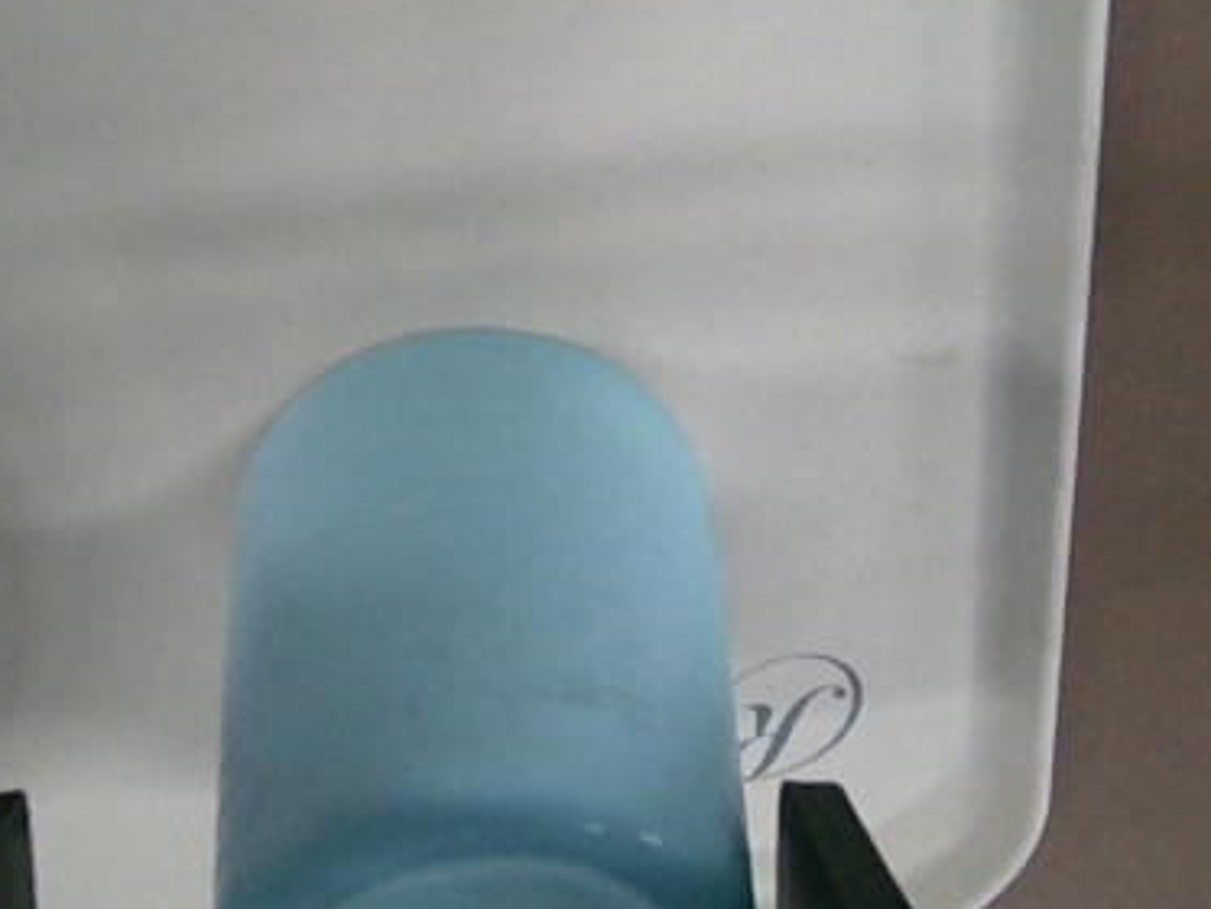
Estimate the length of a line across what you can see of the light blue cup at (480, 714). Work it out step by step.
True size ≈ 5.8 cm
Edge pixels: (222, 714), (732, 714)
Size in pixels = 732 - 222 = 510 px
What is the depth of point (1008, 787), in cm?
22.5
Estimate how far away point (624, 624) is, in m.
0.138
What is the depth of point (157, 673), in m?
0.208
